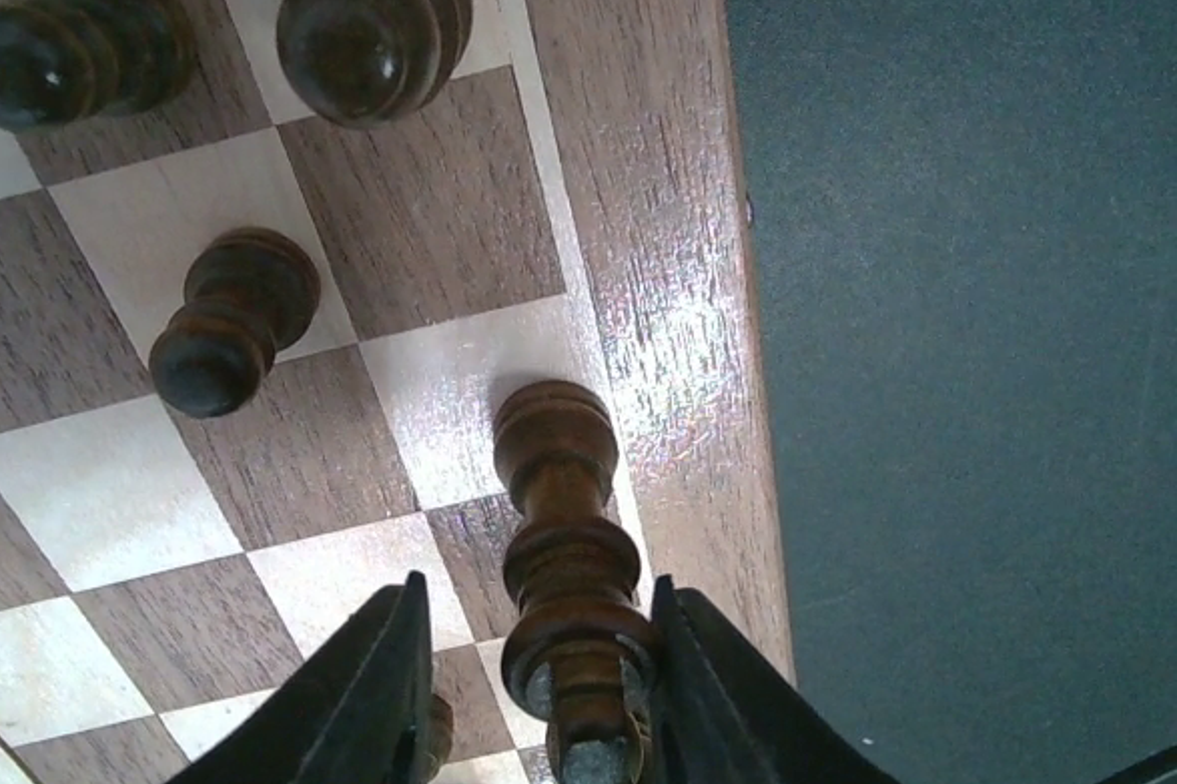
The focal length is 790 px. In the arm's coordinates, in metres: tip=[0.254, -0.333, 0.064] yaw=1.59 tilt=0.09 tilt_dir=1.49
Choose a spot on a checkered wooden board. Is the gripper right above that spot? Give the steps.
Checkered wooden board: pixel (119, 568)
Spot straight below the gripper: (544, 625)
Gap right in the picture ≈ -0.065 m
Gap up in the picture ≈ -0.013 m, ignoring height (the point only appears above the landing spot because of the viewpoint)
Picture right, in the arm's axes = (cos(yaw), sin(yaw)) = (cos(1.59), sin(1.59)) = (-0.019, 1.000)
Picture up, in the arm's axes = (-sin(yaw), cos(yaw)) = (-1.000, -0.019)
Move = gap right × picture right + gap up × picture up = -0.065 × (-0.019, 1.000) + (-0.013) × (-1.000, -0.019) = (0.014, -0.065) m
Target = tip + move = (0.254, -0.333) + (0.014, -0.065) = (0.268, -0.398) m
Length of the move = √(0.014² + (-0.065)²) = 0.066 m
Lined up (within 0.02 m)? 0.066 ≥ 0.02, so no
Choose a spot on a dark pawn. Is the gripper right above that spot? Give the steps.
Dark pawn: pixel (101, 43)
Spot straight below the gripper: (544, 625)
Gap right in the picture ≈ -0.041 m
Gap up in the picture ≈ 0.066 m
Picture right, in the arm's axes = (cos(yaw), sin(yaw)) = (cos(1.59), sin(1.59)) = (-0.019, 1.000)
Picture up, in the arm's axes = (-sin(yaw), cos(yaw)) = (-1.000, -0.019)
Move = gap right × picture right + gap up × picture up = -0.041 × (-0.019, 1.000) + 0.066 × (-1.000, -0.019) = (-0.065, -0.042) m
Target = tip + move = (0.254, -0.333) + (-0.065, -0.042) = (0.189, -0.375) m
Length of the move = √((-0.065)² + (-0.042)²) = 0.077 m
Lined up (within 0.02 m)? 0.077 ≥ 0.02, so no
